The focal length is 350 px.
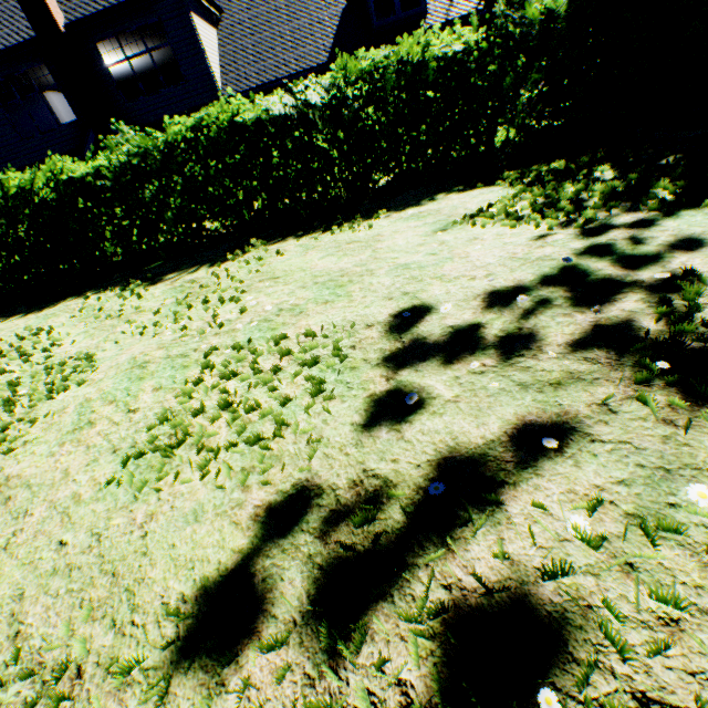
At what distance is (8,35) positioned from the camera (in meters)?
13.6

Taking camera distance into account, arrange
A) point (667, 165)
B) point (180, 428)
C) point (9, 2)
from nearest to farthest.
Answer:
point (180, 428) < point (667, 165) < point (9, 2)

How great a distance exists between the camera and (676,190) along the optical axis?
11.7 ft

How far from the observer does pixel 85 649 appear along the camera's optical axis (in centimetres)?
154

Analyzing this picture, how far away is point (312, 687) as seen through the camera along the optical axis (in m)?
1.21

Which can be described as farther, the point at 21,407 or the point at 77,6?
the point at 77,6

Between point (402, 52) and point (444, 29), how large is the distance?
10.2m

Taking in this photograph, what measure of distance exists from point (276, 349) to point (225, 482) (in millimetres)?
1308

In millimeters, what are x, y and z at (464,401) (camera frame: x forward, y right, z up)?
(2025, 630, -269)

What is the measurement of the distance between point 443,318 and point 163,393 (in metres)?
2.50

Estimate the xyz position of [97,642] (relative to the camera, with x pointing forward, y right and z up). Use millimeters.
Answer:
(1562, -1130, -1271)

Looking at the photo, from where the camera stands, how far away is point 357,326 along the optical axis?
10.2ft

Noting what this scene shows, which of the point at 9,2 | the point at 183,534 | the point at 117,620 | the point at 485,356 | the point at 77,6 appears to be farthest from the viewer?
the point at 9,2

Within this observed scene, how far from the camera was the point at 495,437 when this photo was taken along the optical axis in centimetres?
176

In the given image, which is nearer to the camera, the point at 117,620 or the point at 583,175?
the point at 117,620

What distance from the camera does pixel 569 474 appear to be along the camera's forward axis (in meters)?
1.49

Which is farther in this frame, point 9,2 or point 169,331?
point 9,2

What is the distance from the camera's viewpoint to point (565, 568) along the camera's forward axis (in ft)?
4.04

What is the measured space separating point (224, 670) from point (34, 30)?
67.7 feet

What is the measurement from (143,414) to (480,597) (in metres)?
2.82

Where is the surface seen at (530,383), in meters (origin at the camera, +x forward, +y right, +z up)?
(1.98, 0.99, -0.16)

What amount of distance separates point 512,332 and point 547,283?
686 millimetres

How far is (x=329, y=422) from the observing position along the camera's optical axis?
226 centimetres
